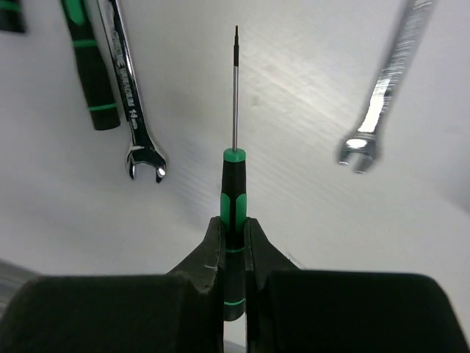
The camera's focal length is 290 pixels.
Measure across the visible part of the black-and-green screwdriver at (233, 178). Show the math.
Real span ≈ 14.8 cm
Opposite edges: (233, 47), (233, 319)
Apparent span = 319 − 47 = 272 px
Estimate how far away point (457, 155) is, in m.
0.212
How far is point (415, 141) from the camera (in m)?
0.205
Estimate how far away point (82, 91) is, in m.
0.176
